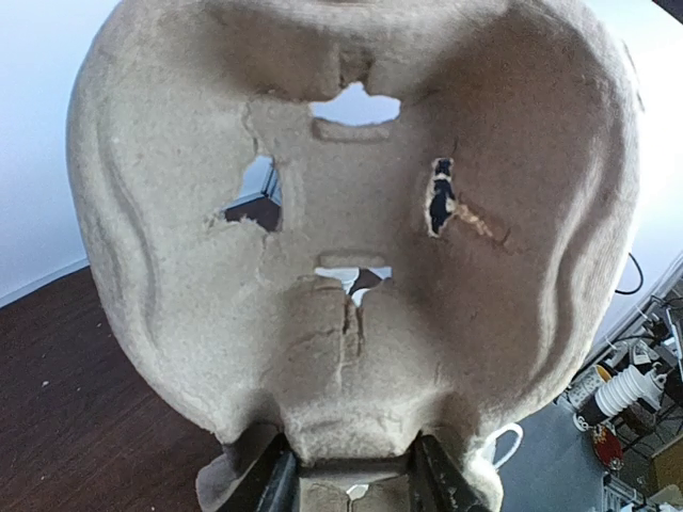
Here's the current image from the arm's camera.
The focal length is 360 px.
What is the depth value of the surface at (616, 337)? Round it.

0.72m

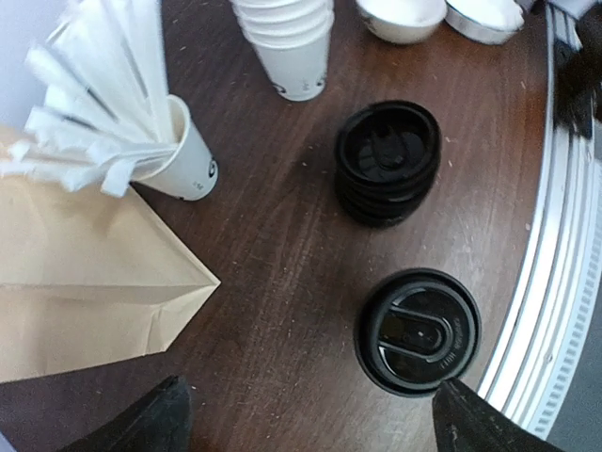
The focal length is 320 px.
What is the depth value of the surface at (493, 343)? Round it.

0.29m

